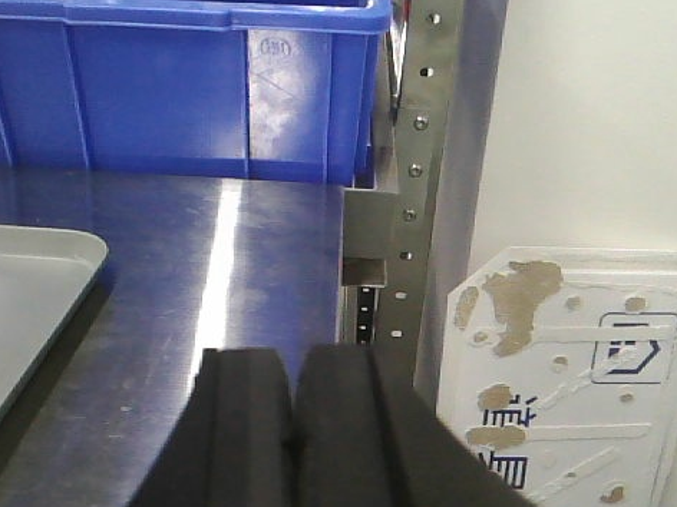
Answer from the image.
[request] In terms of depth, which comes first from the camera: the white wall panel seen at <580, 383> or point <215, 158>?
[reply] Point <215, 158>, it seems.
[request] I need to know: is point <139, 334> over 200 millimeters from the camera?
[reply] Yes
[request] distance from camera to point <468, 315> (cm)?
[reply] It's roughly 83.3 centimeters from the lens.
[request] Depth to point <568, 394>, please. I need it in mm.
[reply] Roughly 886 millimeters from the viewpoint.
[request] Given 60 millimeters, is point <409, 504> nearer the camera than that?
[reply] No
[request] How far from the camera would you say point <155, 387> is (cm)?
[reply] Estimated at 33.4 centimeters.
